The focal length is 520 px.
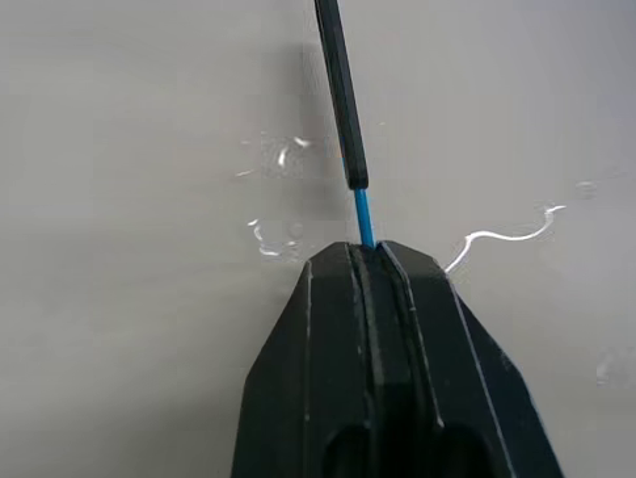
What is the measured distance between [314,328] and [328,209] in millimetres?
49

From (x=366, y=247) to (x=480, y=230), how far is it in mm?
40

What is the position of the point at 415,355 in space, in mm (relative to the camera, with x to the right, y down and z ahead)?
(12, 14, 63)

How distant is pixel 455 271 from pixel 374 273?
0.041 metres

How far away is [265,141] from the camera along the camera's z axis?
0.112m

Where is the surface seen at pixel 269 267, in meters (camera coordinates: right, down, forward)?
(-0.010, 0.006, 0.105)

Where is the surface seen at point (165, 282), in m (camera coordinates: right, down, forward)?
(-0.030, 0.008, 0.101)

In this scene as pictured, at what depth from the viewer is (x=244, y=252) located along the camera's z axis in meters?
0.106

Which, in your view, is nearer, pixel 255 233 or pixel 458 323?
pixel 458 323

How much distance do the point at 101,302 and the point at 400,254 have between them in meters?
0.057

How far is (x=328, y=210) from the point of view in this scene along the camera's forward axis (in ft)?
0.359

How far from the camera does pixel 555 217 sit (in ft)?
0.380

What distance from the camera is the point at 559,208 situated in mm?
116

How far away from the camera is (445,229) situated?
112 mm

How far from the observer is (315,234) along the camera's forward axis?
0.354 ft

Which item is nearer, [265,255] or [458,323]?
[458,323]

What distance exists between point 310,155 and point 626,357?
3.29 inches

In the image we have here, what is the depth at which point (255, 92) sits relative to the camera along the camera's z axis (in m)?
0.114

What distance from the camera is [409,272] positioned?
0.074m
